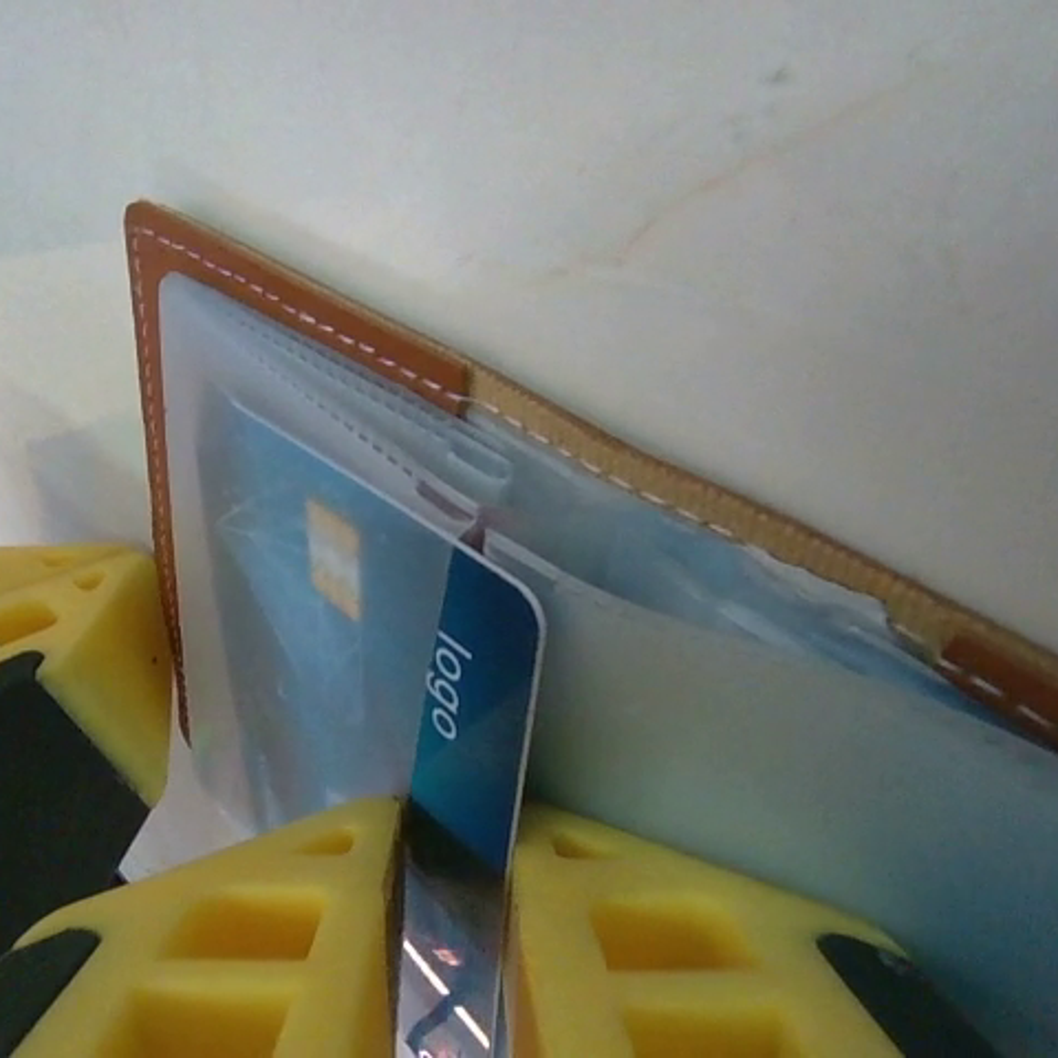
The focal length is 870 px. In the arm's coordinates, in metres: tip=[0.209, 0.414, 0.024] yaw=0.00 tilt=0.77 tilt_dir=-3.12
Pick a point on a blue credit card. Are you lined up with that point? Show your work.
Blue credit card: pixel (481, 686)
Spot straight below the gripper: (455, 838)
Offset right in the picture ≈ 0.001 m
Offset up in the picture ≈ 0.020 m
Picture right, in the arm's axes = (cos(yaw), sin(yaw)) = (cos(0.00), sin(0.00)) = (1.000, 0.000)
Picture up, in the arm's axes = (-sin(yaw), cos(yaw)) = (0.000, 1.000)
Move = offset right × picture right + offset up × picture up = 0.001 × (1.000, 0.000) + 0.020 × (0.000, 1.000) = (0.001, 0.020) m
New position = tip + move = (0.209, 0.414) + (0.001, 0.020) = (0.210, 0.434) m
Length of the move = √(0.001² + 0.020²) = 0.02002 m
Lined up (within 0.02 m)? 0.02002 ≥ 0.02, so no
